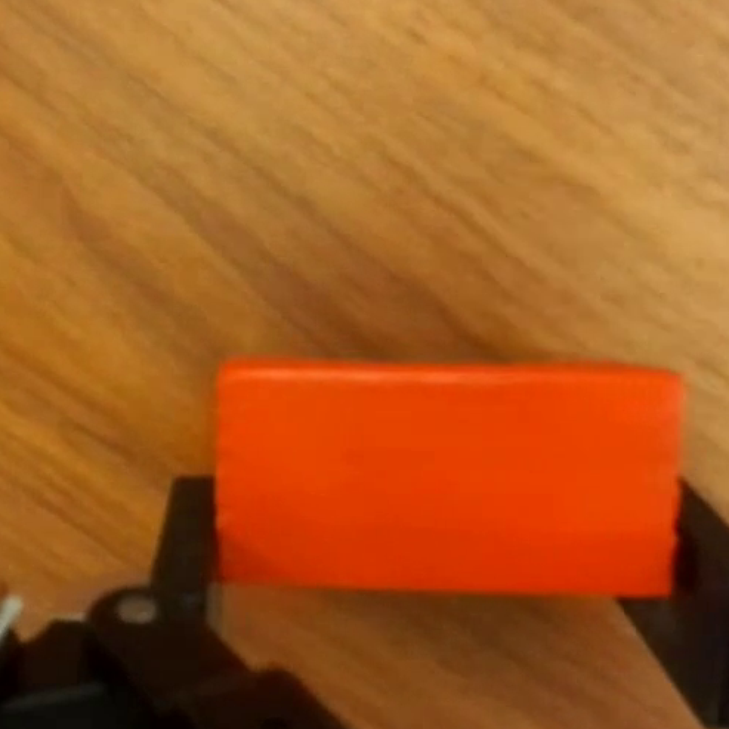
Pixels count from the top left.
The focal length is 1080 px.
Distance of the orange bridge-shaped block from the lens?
146 mm
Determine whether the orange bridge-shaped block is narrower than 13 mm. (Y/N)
N
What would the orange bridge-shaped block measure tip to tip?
62 mm
